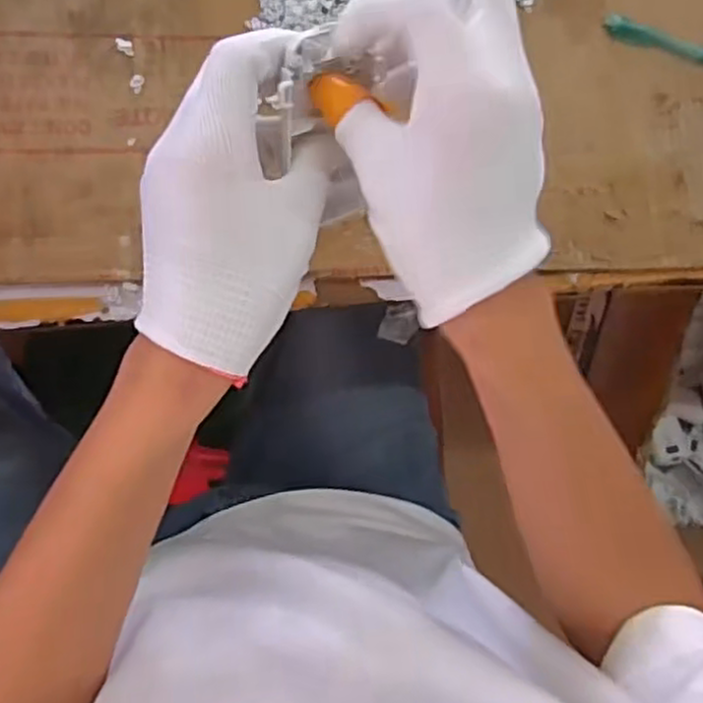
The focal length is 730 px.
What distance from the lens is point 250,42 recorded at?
0.872 ft

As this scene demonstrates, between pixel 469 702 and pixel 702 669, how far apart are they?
107 millimetres

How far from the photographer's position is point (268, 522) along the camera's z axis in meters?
0.547

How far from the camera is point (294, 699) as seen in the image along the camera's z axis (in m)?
0.356

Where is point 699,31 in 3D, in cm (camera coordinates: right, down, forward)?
(25.2, -23.4, 50.9)

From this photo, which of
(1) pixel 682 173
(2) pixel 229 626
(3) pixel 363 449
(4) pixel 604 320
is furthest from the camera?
(4) pixel 604 320

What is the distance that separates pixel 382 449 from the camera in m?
0.605

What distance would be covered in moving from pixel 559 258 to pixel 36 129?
346 millimetres

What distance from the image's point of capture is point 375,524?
58.0cm

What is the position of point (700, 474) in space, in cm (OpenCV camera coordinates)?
(37.5, 12.3, 84.2)

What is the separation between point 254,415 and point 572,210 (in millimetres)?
305

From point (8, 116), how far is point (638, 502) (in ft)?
1.355

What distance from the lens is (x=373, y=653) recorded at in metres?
0.377

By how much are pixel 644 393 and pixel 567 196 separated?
27.1cm

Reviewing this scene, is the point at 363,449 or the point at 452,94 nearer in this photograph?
the point at 452,94

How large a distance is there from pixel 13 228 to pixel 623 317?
59.4 centimetres

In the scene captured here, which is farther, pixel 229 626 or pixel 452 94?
pixel 229 626

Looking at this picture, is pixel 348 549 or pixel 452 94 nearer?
pixel 452 94

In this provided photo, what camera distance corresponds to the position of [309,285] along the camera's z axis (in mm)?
461

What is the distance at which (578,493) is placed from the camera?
1.162 ft

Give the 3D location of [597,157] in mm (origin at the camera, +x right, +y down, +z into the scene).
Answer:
(166, -135, 486)

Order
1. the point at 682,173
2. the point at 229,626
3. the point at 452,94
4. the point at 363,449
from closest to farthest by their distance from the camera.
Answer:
the point at 452,94 → the point at 229,626 → the point at 682,173 → the point at 363,449

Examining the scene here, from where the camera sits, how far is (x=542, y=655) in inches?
15.86
